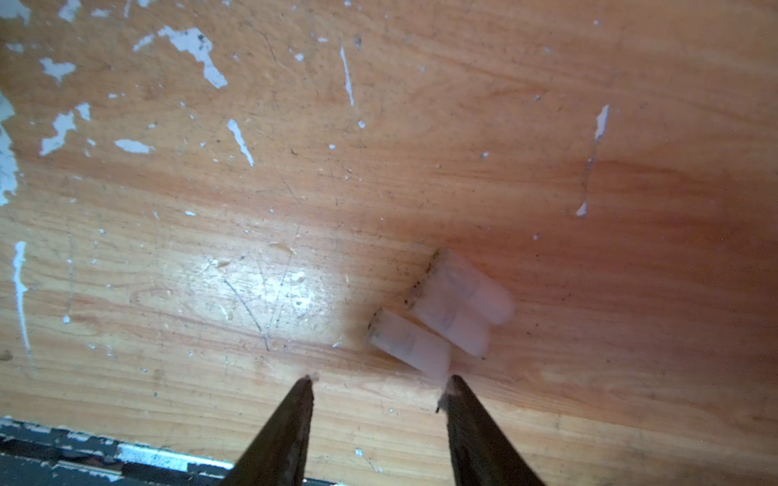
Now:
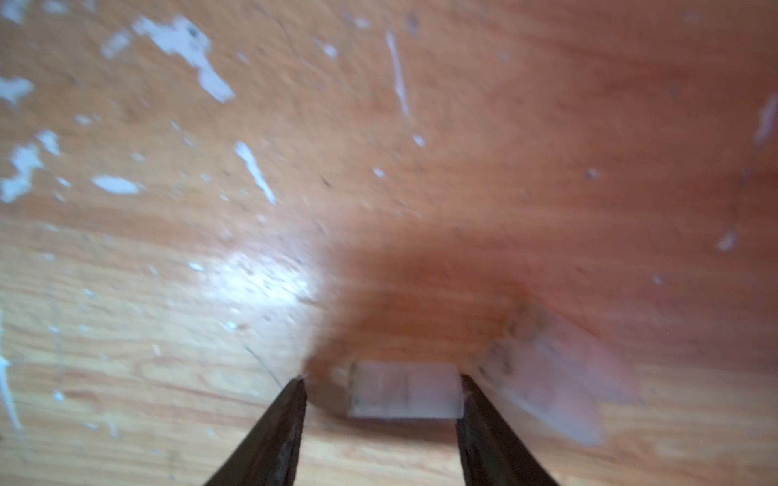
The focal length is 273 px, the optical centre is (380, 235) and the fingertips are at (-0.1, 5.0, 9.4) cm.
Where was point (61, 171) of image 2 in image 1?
[90, 133]
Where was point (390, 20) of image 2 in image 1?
[342, 38]
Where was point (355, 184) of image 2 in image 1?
[314, 155]
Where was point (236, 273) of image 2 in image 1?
[221, 219]
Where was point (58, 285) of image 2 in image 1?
[76, 224]
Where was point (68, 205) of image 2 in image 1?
[93, 160]
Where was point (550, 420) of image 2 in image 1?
[451, 337]
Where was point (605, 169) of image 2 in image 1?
[494, 152]
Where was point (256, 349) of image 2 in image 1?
[233, 282]
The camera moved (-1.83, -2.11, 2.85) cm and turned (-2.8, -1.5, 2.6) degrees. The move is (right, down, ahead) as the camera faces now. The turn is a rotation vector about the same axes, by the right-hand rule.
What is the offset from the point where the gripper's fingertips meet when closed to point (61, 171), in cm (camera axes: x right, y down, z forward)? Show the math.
Same point in image 1: (90, 133)
Lens distortion: small, but non-square pixels can throw off triangulation
Depth by eye ≈ 8.8 cm
Right of the camera ≈ -10.3 cm
Down from the camera ≈ -1.9 cm
From the fingertips = (right, down, depth) - fingertips = (-10.3, -1.9, 8.8) - (-0.1, 5.0, 9.4) = (-10.2, -6.9, -0.6) cm
Would closing now pinch that exact spot? no
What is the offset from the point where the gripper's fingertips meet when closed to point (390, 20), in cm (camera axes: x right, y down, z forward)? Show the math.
Same point in image 1: (342, 38)
Lens distortion: small
With the camera's turn undone = (342, 38) rotated by (2.8, 1.5, -2.6) degrees = (338, 20)
Parallax in x = 338 - 390 = -52 px
Pixels from centre = 338 - 380 = -42 px
Depth = (focal length * move right - pixels from centre * move ahead) / parallax = (273 * (-1.83) - (-42) * 2.85) / (-52) = (-499.59 - (-119.7)) / (-52) = -379.89 / (-52) = 7.3 cm
Right of the camera ≈ 0.3 cm
Down from the camera ≈ -5.4 cm
From the fingertips = (right, down, depth) - fingertips = (0.3, -5.4, 7.3) - (-0.1, 5.0, 9.4) = (0.4, -10.4, -2.1) cm
Would closing now pinch that exact spot? no
